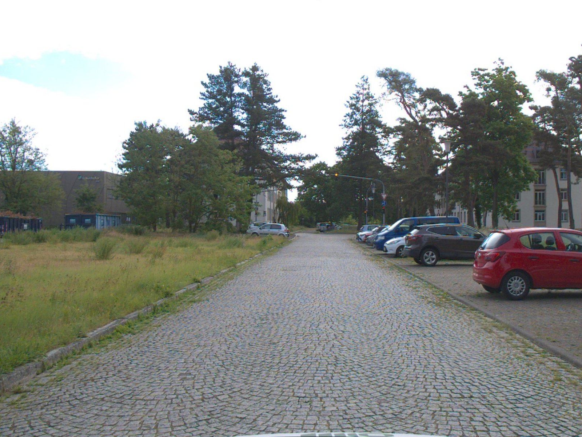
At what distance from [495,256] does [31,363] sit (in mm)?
9422

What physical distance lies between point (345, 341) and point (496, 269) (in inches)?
233

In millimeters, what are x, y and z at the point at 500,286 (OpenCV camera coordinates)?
(4468, 1380, 12357)

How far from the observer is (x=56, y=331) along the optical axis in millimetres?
8084

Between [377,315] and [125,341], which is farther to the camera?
[377,315]

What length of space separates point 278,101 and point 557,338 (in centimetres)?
7256

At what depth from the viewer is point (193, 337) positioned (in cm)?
856

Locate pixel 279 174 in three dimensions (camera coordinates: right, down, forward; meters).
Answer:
(-1.36, -5.10, 71.84)

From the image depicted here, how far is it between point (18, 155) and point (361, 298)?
78385 millimetres

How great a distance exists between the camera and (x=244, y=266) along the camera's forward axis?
75.3ft

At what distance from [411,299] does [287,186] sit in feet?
215

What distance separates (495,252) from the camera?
12.5 m

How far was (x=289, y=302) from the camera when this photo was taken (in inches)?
458

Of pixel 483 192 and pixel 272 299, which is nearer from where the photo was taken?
pixel 272 299

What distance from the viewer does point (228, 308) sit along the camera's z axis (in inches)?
450

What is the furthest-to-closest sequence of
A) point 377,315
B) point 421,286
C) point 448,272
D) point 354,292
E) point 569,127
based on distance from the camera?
point 569,127
point 448,272
point 421,286
point 354,292
point 377,315

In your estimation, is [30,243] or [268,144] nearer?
[30,243]

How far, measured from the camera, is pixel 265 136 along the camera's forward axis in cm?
7290

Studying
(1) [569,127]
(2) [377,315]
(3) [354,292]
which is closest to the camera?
(2) [377,315]

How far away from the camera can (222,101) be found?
7182 centimetres

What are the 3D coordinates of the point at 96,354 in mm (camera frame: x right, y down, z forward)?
(-2509, 1671, 7714)

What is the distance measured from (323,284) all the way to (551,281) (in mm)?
5541

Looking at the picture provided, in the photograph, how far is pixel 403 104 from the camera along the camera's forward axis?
73.4 meters
